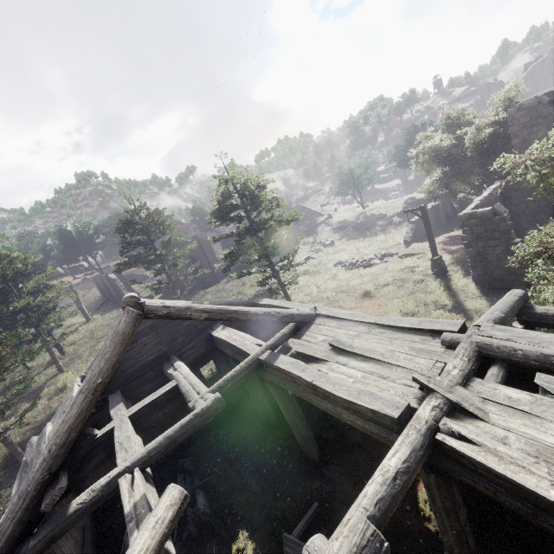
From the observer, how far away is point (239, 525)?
27.6ft

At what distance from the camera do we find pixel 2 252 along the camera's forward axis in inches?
755

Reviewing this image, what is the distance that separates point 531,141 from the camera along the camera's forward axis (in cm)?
1922

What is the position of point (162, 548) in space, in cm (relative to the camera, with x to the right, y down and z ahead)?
(-169, 401, 409)

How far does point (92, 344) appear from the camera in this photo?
25.7 metres

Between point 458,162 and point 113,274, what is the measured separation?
1597 inches

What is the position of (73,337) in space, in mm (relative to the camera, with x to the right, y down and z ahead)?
(-20560, 6068, 27938)

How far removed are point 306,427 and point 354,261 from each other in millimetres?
19839

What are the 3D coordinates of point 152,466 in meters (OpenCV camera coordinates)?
(-4.86, 7.40, 10.84)

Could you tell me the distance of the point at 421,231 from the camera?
30641 millimetres

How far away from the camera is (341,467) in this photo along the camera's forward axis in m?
9.23

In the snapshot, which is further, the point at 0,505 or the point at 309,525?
the point at 0,505

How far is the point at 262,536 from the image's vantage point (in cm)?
784

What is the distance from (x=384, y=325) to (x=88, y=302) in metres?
49.9

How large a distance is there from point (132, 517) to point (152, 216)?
22.4 m

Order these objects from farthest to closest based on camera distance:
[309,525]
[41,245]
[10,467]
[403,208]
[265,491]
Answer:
1. [41,245]
2. [403,208]
3. [10,467]
4. [265,491]
5. [309,525]

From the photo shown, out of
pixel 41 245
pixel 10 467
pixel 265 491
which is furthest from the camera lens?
pixel 41 245

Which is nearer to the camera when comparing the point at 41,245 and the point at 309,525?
the point at 309,525

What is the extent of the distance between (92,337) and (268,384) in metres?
25.7

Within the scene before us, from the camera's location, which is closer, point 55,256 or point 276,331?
point 276,331

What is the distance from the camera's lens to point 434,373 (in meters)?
5.14

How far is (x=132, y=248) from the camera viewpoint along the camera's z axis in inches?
881

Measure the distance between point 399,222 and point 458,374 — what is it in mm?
38092
